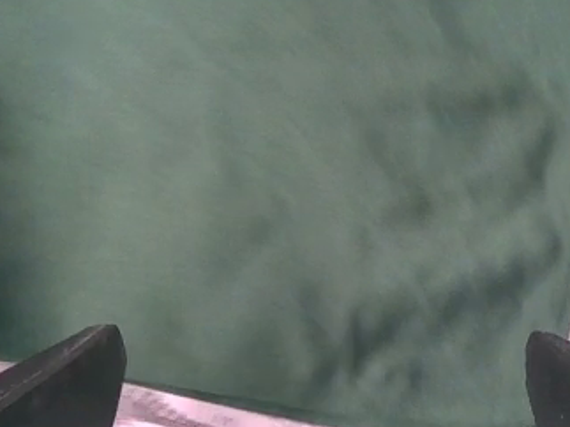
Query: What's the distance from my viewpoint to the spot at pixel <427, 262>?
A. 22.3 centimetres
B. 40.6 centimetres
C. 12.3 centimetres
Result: A
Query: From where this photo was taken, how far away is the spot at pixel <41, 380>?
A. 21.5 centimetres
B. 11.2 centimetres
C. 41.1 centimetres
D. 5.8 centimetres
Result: B
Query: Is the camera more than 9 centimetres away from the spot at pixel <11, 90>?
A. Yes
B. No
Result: A
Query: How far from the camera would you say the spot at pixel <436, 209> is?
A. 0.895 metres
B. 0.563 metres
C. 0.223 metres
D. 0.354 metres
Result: C
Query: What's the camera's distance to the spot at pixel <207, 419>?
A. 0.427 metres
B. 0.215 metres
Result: B
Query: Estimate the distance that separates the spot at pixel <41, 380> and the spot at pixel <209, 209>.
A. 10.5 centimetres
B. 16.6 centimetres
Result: A
